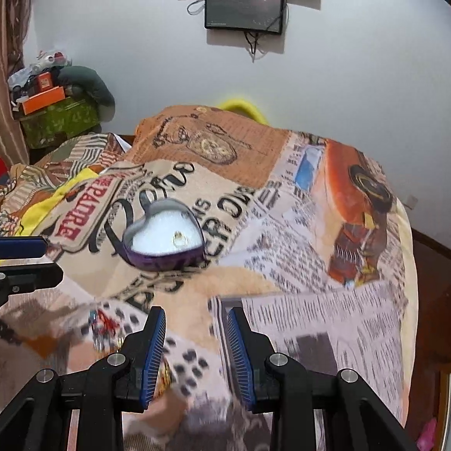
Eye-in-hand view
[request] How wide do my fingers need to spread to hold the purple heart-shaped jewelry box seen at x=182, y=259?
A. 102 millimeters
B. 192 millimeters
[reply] A. 102 millimeters
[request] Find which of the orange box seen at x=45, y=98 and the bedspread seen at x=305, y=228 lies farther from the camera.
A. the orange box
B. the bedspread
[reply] A. the orange box
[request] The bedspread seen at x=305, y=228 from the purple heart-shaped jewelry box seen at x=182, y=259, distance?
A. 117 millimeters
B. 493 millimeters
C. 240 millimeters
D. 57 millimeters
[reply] C. 240 millimeters
